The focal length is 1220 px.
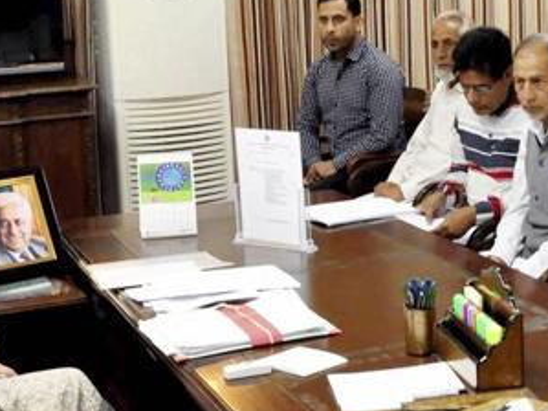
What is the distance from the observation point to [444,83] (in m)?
4.37

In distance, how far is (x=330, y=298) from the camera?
262cm

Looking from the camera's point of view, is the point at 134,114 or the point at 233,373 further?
the point at 134,114

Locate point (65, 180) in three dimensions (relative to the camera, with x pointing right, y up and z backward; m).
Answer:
(-0.81, 0.10, -4.78)

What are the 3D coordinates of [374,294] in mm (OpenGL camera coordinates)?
(217, -192, -2631)

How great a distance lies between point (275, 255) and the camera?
304 centimetres

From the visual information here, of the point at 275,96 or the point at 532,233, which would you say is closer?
the point at 532,233

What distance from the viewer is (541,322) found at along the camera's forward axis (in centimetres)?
235

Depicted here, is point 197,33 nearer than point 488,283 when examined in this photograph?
No

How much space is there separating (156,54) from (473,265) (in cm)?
241

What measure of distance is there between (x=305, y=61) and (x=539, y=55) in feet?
7.59

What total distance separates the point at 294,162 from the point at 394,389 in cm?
114

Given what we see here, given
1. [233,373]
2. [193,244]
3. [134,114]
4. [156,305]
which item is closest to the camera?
[233,373]

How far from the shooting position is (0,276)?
3.02m

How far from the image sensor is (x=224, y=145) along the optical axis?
17.1 ft

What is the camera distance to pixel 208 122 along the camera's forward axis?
5.13 meters

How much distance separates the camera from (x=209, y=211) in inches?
144

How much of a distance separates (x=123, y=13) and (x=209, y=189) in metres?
0.85

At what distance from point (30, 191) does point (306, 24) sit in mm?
2697

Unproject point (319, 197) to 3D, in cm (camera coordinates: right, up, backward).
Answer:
(14, 3, -379)

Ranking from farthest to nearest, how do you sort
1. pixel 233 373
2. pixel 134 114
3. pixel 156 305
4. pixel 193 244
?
pixel 134 114 → pixel 193 244 → pixel 156 305 → pixel 233 373

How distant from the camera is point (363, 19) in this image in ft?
18.9

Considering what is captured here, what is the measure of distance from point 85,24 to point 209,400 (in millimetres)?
3383
